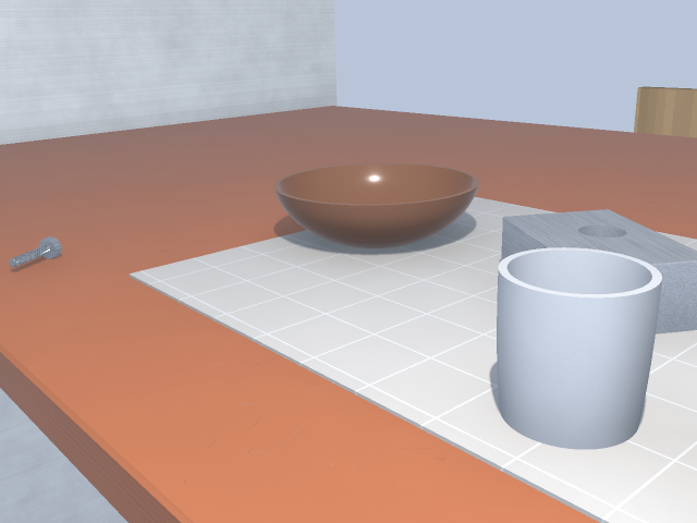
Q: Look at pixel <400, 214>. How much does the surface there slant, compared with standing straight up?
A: about 21 deg
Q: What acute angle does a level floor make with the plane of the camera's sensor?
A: about 72 deg
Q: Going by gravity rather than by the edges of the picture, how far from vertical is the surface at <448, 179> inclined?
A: about 21 deg
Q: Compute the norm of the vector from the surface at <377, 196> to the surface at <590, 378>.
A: about 34 cm
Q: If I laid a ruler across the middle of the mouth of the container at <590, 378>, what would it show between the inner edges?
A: about 5 cm
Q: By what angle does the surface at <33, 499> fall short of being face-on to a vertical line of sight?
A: about 90 deg
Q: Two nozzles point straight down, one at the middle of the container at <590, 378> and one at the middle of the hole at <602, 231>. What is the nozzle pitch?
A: about 14 cm
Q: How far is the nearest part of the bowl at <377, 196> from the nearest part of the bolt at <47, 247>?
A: about 15 cm
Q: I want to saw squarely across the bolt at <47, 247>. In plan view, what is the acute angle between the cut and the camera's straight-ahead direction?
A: about 71 deg
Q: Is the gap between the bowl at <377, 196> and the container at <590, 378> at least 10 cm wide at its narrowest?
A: yes
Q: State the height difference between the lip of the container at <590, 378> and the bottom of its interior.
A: about 5 cm
